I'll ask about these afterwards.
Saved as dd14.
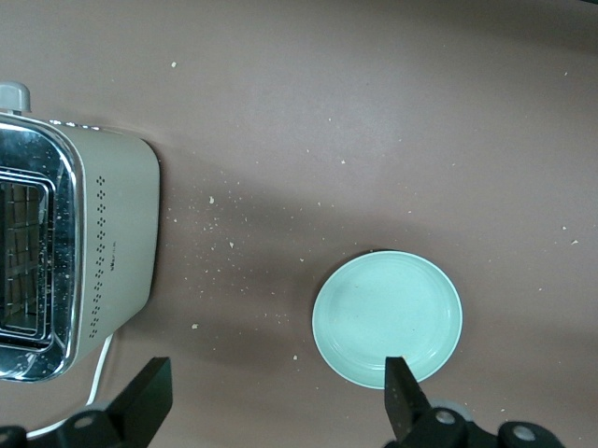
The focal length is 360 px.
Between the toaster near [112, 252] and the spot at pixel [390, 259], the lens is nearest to the toaster near [112, 252].
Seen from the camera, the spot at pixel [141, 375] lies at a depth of 13.2 centimetres.
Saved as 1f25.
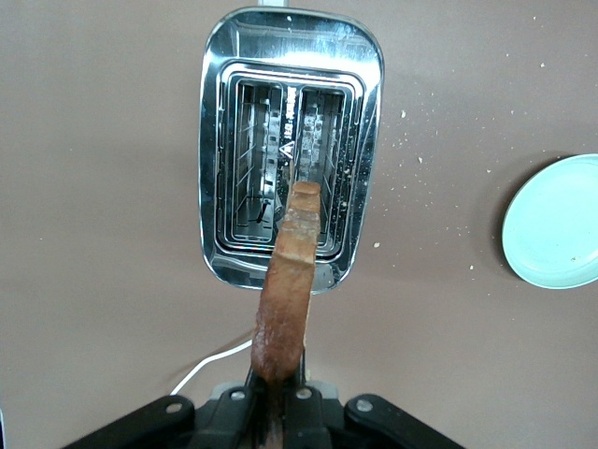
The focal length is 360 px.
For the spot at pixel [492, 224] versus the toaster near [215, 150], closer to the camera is the toaster near [215, 150].
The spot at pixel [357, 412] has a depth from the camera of 10.6 centimetres.
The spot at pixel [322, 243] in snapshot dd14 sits 49.2 centimetres from the camera.
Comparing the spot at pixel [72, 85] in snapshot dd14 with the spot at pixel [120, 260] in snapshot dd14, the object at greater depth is the spot at pixel [72, 85] in snapshot dd14.
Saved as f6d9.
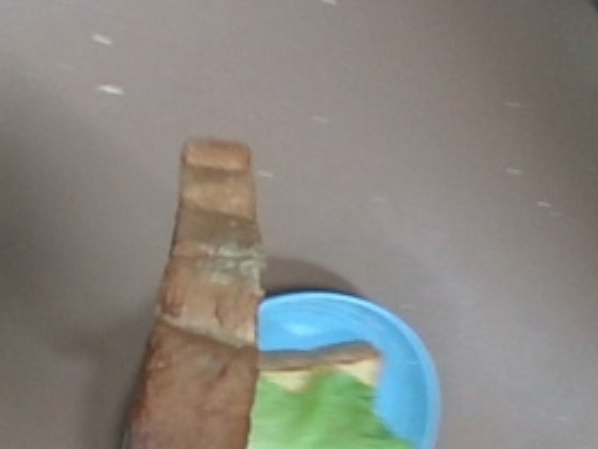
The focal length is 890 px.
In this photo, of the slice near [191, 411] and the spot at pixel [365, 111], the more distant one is the spot at pixel [365, 111].
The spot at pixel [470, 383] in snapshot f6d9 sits 60.8 centimetres from the camera.
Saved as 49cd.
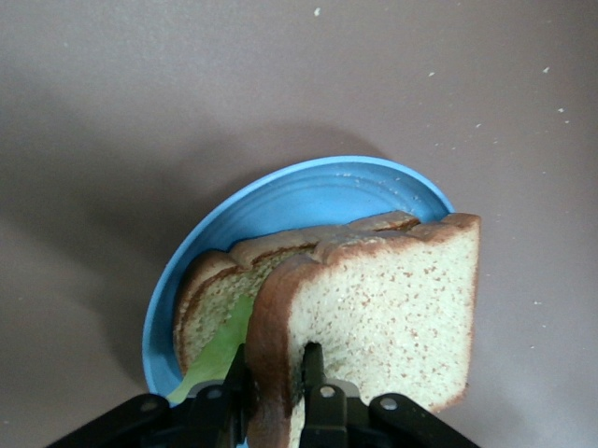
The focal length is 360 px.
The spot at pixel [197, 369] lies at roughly 16.3 centimetres from the camera.
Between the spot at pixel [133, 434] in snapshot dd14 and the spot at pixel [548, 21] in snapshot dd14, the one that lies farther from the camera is the spot at pixel [548, 21] in snapshot dd14.
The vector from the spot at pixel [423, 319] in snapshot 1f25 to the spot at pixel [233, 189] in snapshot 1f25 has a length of 40.6 centimetres.
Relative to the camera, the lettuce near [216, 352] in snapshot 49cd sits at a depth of 16.7 centimetres.
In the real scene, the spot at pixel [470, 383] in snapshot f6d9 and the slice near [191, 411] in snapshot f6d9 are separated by 50.1 centimetres, point to point.
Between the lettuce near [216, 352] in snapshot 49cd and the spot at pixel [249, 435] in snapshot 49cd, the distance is 3.9 centimetres.
